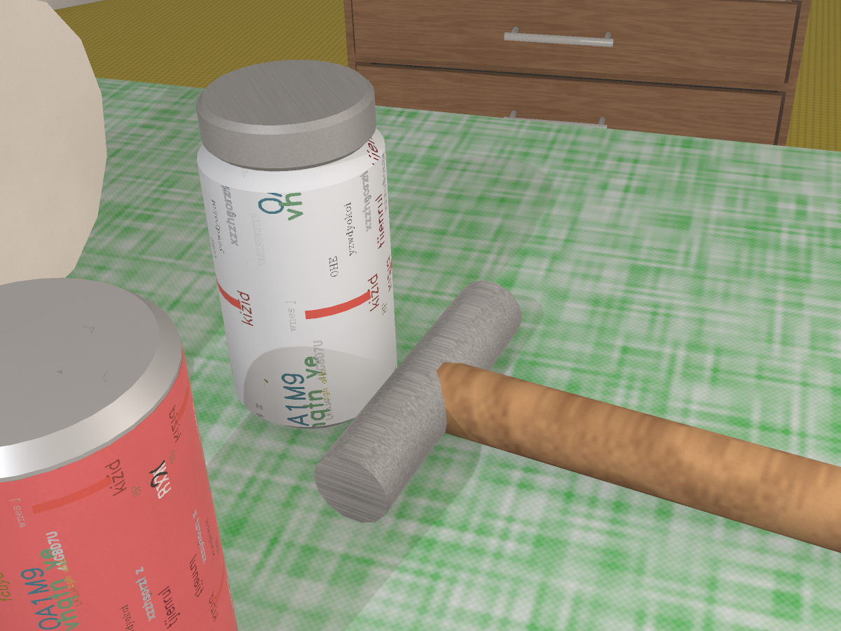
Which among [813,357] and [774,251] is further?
[774,251]

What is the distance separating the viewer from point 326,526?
0.34 metres

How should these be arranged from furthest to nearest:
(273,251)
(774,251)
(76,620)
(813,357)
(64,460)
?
(774,251), (813,357), (273,251), (76,620), (64,460)

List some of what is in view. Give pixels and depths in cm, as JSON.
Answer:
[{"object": "jar", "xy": [299, 238], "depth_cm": 33.1}]

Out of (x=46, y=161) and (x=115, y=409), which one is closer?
(x=115, y=409)

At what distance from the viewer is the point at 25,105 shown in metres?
0.30

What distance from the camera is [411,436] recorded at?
13.59 inches

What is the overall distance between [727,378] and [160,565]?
0.24 meters

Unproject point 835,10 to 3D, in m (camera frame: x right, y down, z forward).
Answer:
(1.253, -0.921, 3.235)

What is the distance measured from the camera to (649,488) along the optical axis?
33.8 cm

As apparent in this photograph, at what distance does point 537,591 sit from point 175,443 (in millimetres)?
142

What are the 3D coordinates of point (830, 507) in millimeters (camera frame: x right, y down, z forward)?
(120, 56, 314)

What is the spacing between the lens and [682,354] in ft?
1.35

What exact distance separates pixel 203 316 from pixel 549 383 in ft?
0.48

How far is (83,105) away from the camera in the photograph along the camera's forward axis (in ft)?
1.09

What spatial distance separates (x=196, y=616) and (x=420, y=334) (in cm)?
20.2

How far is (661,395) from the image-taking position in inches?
15.43

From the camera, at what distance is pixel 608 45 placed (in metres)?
1.47
